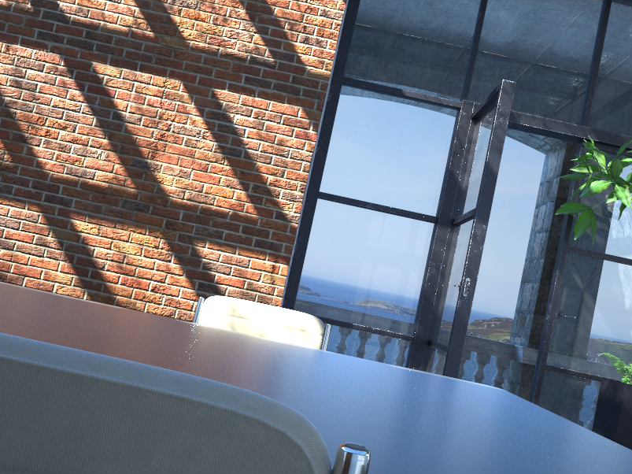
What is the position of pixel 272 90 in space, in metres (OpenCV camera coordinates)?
(-0.27, -0.92, 4.40)

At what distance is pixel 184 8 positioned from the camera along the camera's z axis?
175 inches

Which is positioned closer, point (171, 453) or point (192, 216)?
point (171, 453)

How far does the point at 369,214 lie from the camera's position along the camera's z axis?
4.82 meters

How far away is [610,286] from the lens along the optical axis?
480 cm

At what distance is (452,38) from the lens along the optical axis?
16.2 ft

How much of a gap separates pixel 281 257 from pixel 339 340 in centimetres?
81

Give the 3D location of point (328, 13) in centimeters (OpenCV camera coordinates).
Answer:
(8, -141, 444)

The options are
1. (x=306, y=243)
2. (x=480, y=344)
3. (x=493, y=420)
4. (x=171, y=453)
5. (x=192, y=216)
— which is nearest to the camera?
(x=171, y=453)

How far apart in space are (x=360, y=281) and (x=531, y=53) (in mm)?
2018

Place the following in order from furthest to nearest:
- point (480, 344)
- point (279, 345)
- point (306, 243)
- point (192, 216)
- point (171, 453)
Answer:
1. point (480, 344)
2. point (306, 243)
3. point (192, 216)
4. point (279, 345)
5. point (171, 453)

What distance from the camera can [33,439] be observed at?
0.44 m

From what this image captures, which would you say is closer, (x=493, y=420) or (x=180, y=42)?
(x=493, y=420)

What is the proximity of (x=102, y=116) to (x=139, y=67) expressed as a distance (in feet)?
1.27

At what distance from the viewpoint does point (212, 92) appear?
439 cm

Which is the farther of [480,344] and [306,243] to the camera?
[480,344]

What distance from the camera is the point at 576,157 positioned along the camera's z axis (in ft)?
16.0

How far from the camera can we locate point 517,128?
4925 millimetres

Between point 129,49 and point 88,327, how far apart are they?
123 inches

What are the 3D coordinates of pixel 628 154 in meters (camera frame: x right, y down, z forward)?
(2.18, -0.57, 4.84)

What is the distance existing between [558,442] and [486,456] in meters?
0.40

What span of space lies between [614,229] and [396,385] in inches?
140

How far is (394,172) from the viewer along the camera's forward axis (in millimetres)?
4847
